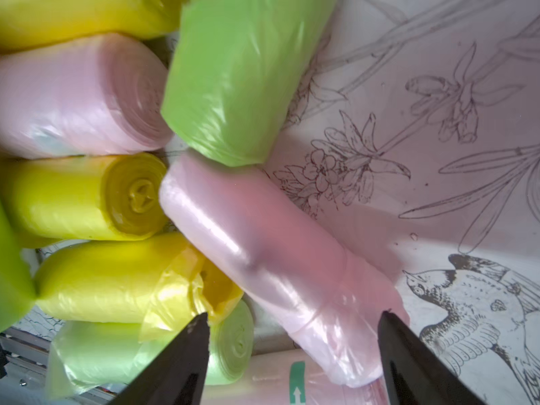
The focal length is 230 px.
Query: If an object at the centre and the pink roll at (x=69, y=99) were listed from right to left, would the pink roll at (x=69, y=99) be listed before or after the centre object?
(A) after
(B) before
Result: A
Query: From the viewpoint of someone looking out from the camera, is the pink roll at (x=69, y=99) on their right or left?
(A) right
(B) left
Result: B
